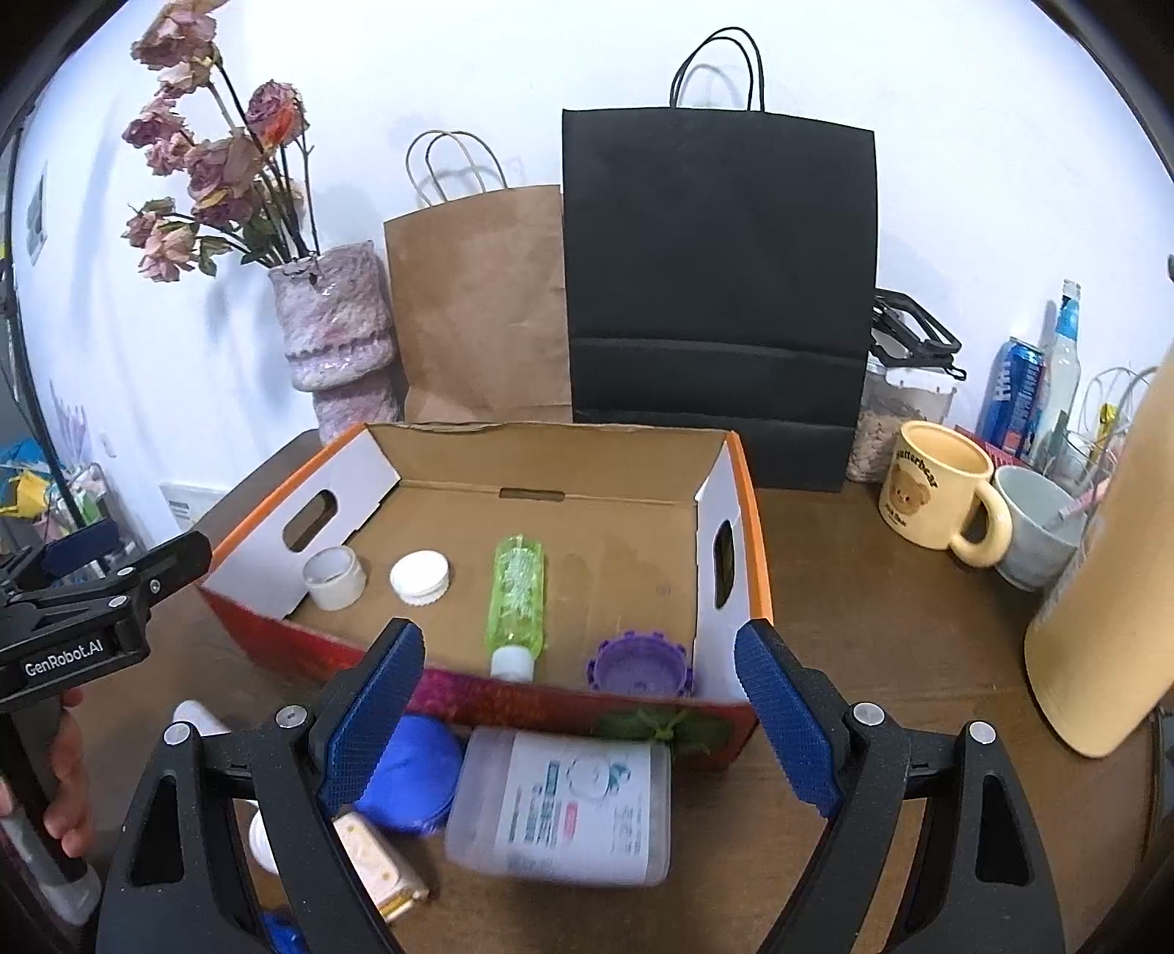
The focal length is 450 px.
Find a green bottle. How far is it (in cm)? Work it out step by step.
Position in the image: (519, 564)
Edges: (489, 607), (544, 609)
Span in the image = sqrt((544 - 489)**2 + (609 - 607)**2) = 55 px
Real span ~ 3.1 cm
Distance = focal length * real span / span in the image = 450 * 3.1 / 55 = 25.4 cm
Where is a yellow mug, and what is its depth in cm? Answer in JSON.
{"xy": [939, 475], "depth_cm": 26.3}
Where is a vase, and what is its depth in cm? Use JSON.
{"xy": [332, 303], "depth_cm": 37.2}
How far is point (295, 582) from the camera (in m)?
0.280
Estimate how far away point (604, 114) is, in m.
0.251
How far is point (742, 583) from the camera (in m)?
0.211
